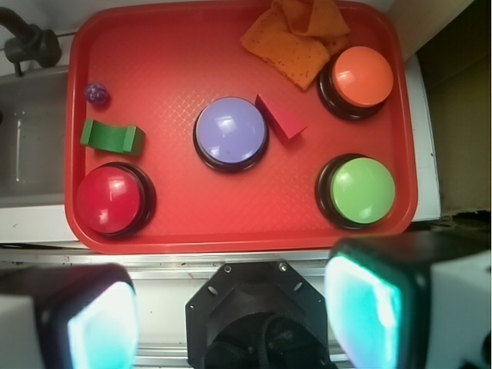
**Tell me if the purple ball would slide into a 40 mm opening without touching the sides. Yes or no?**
yes

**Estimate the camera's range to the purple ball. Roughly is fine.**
281 mm

